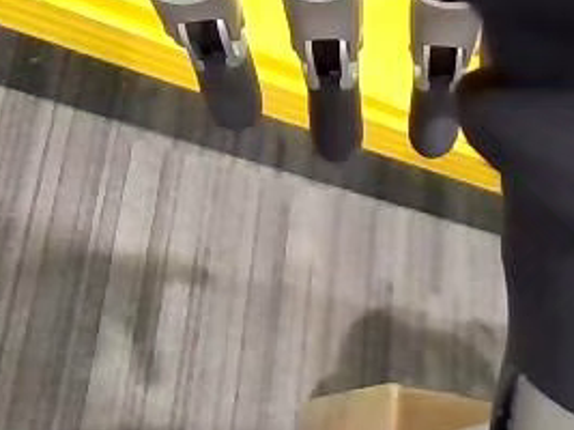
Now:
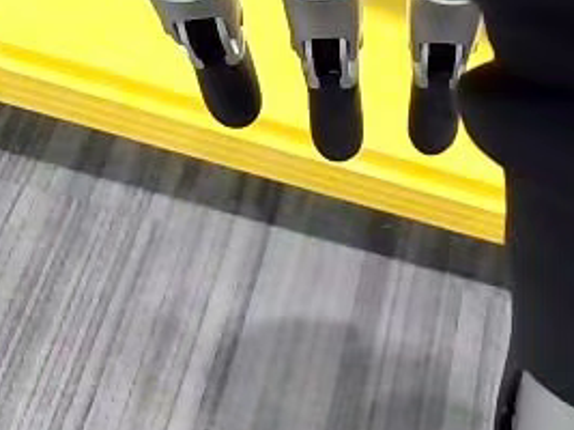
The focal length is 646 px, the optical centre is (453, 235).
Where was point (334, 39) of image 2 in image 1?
on the gripper
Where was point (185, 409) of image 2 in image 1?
out of view
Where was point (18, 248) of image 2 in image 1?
out of view
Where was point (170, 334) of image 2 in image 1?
out of view
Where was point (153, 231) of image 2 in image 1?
out of view
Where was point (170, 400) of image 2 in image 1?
out of view
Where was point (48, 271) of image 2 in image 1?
out of view
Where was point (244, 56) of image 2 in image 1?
on the gripper
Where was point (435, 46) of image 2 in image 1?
on the gripper
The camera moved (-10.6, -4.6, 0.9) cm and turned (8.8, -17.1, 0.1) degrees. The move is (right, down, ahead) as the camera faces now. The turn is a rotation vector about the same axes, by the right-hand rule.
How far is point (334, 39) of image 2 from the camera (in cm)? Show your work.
Same point in image 1: it moves with the camera, so can't triangulate
Depth ≈ 15.6 cm
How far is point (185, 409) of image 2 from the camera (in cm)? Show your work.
Same point in image 1: out of view, so can't triangulate
Depth ≈ 55.3 cm
